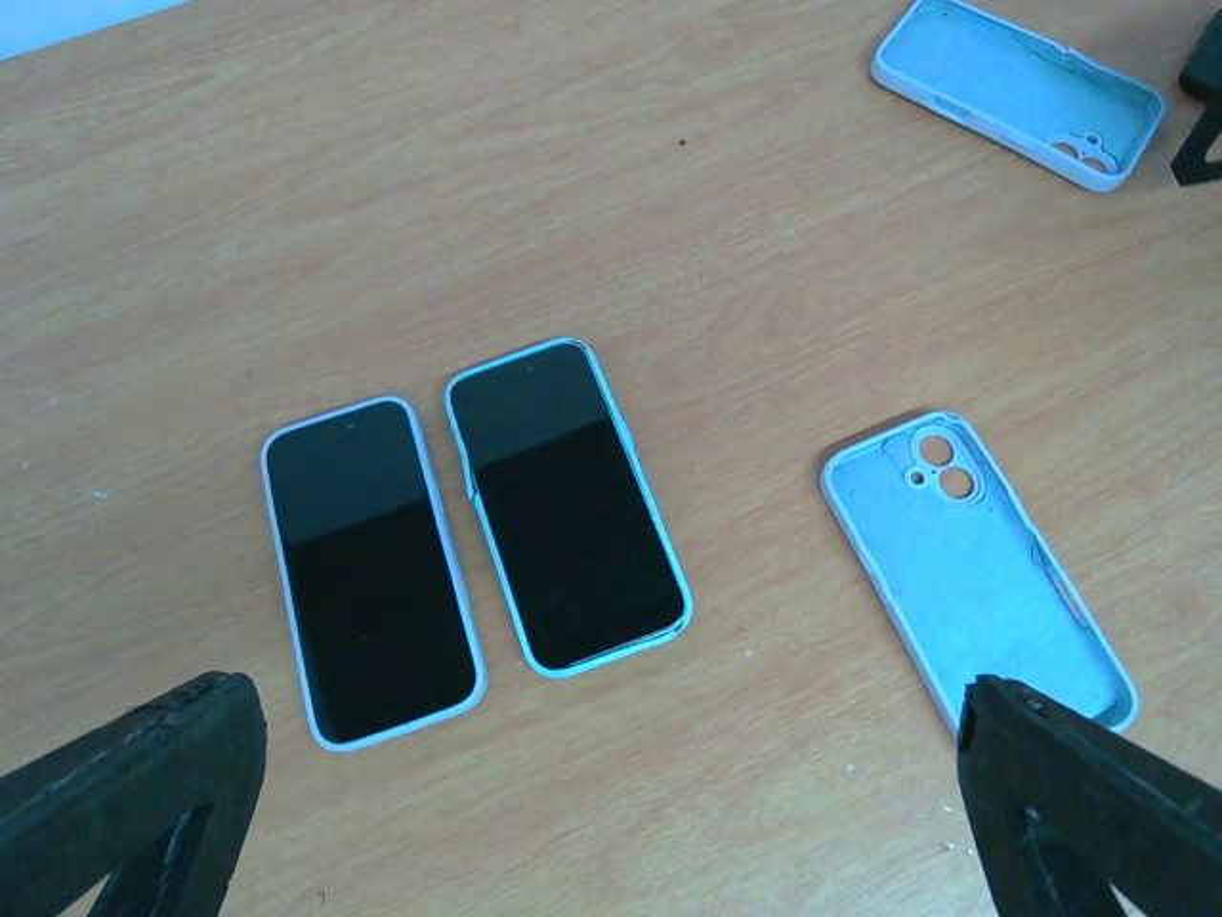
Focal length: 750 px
Left/right direction to push the pale blue case near (978, 593) to the phone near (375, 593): left.
The vertical direction in the picture that takes the soft-looking case near (1037, 96) to the phone is down.
To bring the soft-looking case near (1037, 96) to the horizontal middle of the image, push it to the left.
The soft-looking case near (1037, 96) is the target; the vertical direction the pale blue case near (978, 593) needs to travel in the image is up.
